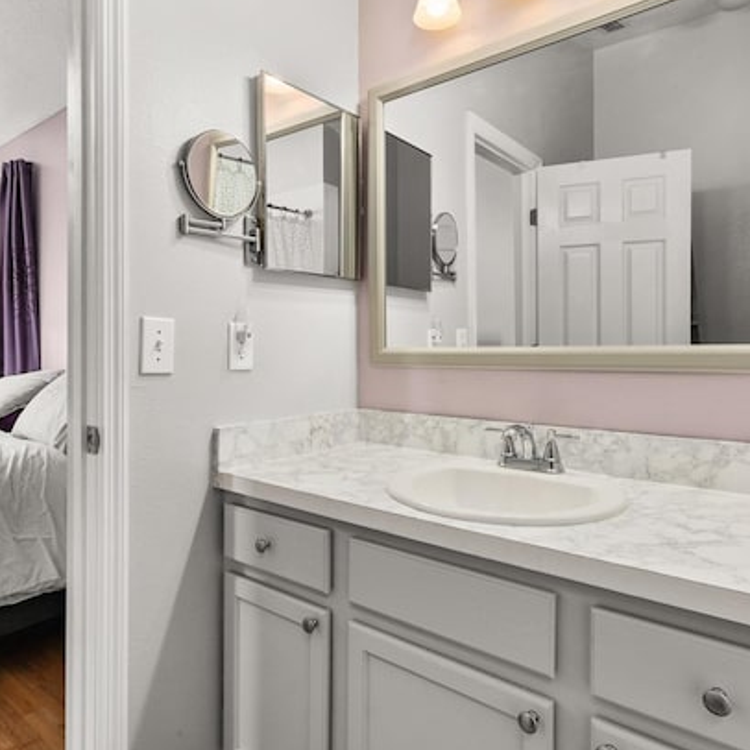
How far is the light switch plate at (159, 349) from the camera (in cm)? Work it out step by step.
Opposite edges: (157, 316), (156, 375)
Physical size ≈ 12.1 cm
Apparent size = √((157 - 156)² + (375 - 316)²) = 59 px
Focal length ≈ 600 px
Distance = focal length × physical size / apparent size = 600 × 12.1 / 59 = 123.1 cm
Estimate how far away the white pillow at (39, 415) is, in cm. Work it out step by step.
Opposite edges: (62, 371), (62, 449)
Physical size ≈ 31.6 cm
Apparent size = 449 - 371 = 78 px
Distance = focal length × physical size / apparent size = 600 × 31.6 / 78 = 243.1 cm
